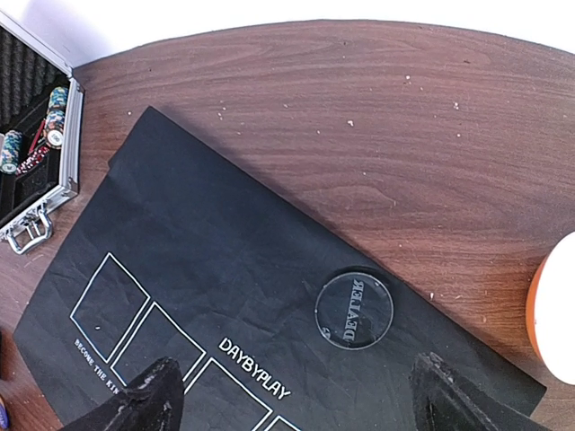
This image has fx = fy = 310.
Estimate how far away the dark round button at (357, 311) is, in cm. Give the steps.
Real size: about 6.0 cm
Endpoints: (315, 311), (393, 311)
Size in pixels = 393 - 315 = 78 px
Distance = focal length * real size / size in pixels = 310 * 6.0 / 78 = 23.8 cm
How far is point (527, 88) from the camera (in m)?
0.251
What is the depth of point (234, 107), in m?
0.310
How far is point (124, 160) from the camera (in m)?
0.308
